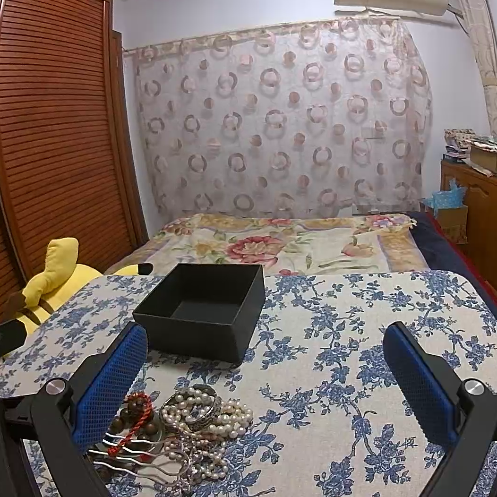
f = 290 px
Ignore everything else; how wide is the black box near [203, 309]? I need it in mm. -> 146
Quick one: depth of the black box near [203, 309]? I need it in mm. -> 402
